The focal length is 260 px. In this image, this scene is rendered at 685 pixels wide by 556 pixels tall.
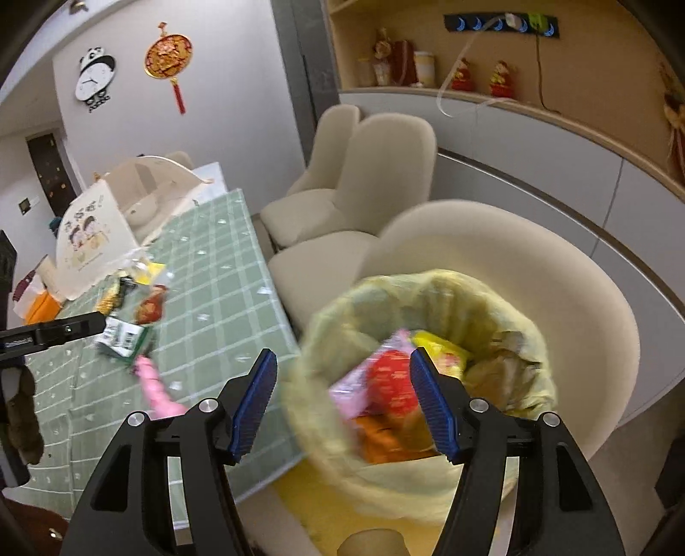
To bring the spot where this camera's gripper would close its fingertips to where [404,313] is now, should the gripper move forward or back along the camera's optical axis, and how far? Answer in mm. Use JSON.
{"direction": "forward", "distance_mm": 152}

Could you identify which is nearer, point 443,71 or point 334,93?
point 443,71

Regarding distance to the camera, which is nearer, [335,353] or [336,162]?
[335,353]

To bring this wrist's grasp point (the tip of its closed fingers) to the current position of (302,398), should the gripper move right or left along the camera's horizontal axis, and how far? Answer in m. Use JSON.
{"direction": "left", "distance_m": 0.028}

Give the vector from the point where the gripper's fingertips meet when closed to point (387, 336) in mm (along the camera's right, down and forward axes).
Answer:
(49, 19, 162)

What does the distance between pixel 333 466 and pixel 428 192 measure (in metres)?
0.674

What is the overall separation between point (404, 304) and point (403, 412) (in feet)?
0.385

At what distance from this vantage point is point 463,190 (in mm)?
723

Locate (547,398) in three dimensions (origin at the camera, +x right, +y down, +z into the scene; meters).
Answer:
(0.169, 0.091, 0.155)

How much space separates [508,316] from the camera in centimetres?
21.7

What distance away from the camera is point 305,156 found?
6.540 feet

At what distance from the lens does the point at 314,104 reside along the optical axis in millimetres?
1381

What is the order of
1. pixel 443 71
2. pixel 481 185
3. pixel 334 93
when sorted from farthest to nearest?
pixel 334 93 → pixel 443 71 → pixel 481 185

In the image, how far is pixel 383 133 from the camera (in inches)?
28.47

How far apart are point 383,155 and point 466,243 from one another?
62.3 cm

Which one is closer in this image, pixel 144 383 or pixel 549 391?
pixel 549 391

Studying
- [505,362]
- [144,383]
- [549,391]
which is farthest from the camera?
[144,383]

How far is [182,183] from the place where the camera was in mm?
745

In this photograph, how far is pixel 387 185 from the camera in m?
0.774

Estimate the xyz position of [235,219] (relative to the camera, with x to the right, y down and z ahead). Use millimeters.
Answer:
(-237, -150, 535)

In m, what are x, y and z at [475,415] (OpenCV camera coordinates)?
(0.041, 0.040, 0.067)

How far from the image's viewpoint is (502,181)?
575 millimetres

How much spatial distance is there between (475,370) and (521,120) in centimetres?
59.1

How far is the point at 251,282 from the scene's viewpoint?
0.374 m

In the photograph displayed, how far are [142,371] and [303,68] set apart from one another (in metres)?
1.776

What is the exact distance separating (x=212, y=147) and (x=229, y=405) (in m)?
2.146

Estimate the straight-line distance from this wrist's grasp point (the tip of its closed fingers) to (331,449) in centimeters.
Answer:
6.4
